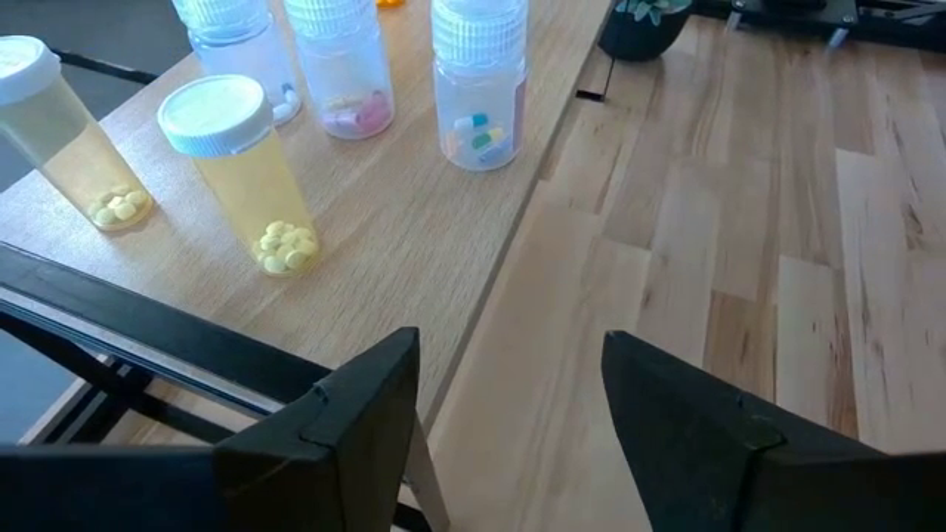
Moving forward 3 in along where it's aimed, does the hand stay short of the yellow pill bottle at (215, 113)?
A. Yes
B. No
B
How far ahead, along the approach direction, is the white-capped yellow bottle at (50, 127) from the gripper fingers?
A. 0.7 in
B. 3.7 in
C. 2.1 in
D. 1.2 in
C
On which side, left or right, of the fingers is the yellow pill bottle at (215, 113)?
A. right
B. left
B
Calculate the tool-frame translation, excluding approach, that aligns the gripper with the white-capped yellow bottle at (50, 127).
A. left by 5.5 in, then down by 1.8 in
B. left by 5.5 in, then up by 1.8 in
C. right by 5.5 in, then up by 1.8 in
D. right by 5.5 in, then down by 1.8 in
B
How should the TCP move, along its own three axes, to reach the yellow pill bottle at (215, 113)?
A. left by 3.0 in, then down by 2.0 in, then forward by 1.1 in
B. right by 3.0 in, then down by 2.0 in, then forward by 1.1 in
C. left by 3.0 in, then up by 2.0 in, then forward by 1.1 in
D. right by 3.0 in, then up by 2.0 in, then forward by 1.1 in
C
